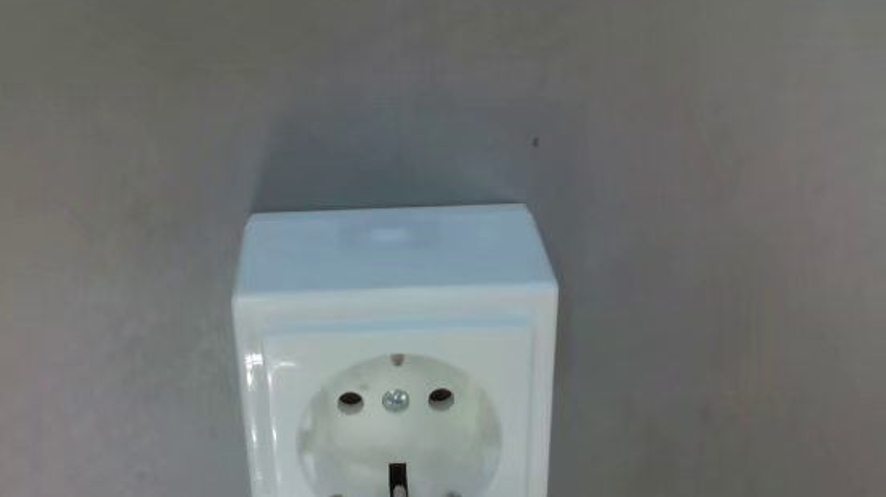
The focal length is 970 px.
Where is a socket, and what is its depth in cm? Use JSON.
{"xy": [395, 326], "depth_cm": 17.9}
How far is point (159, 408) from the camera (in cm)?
24.0
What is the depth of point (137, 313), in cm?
22.9
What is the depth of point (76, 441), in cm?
24.4
